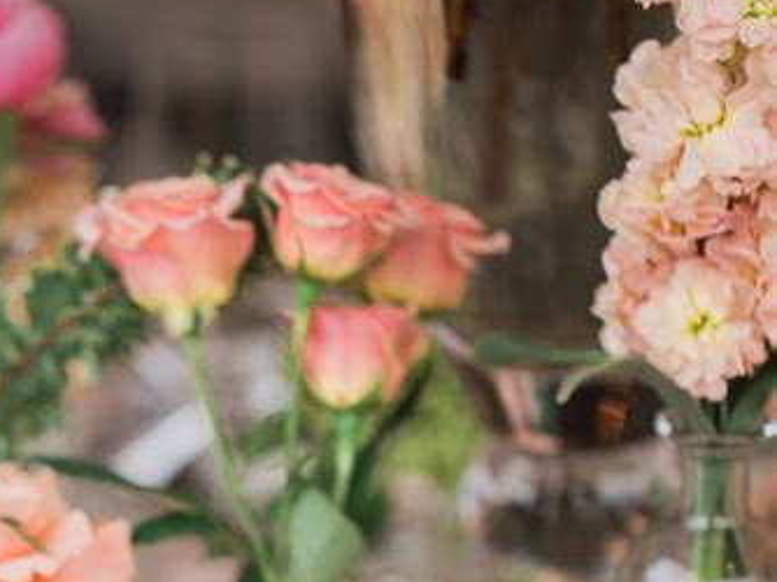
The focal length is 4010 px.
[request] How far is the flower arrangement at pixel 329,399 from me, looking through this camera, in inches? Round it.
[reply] about 40 inches
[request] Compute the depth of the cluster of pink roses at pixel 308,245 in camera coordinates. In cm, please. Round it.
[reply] about 100 centimetres
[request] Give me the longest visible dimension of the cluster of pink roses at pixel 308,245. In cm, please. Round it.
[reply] about 10 centimetres
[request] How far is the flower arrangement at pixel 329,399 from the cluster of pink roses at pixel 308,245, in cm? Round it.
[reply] about 4 centimetres
